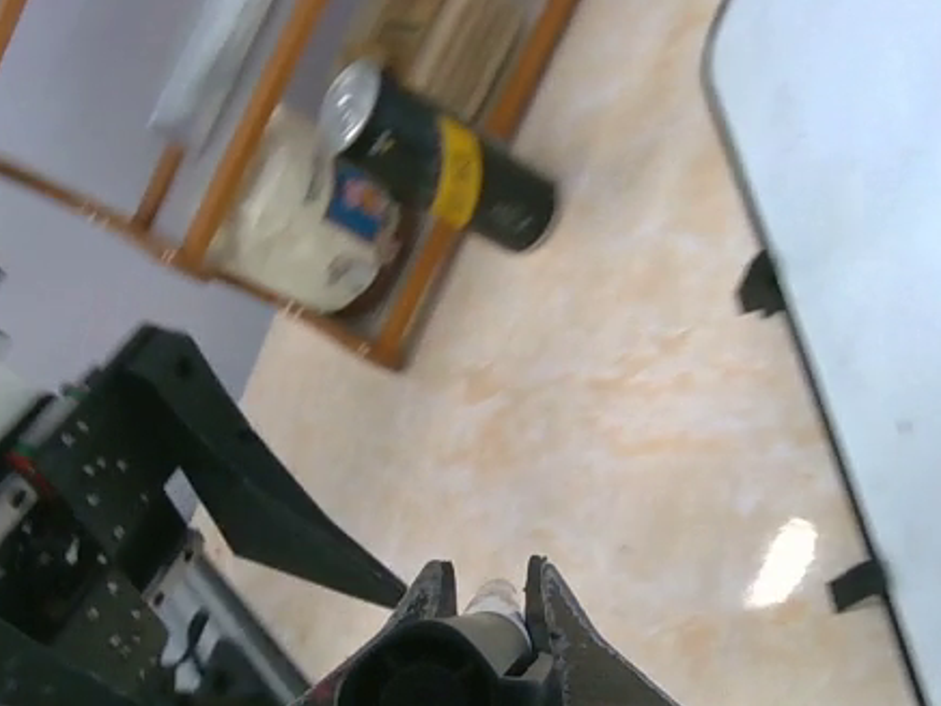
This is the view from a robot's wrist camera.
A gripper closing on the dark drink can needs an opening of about 0.054 m.
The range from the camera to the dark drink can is 0.448 m.
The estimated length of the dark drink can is 0.151 m.
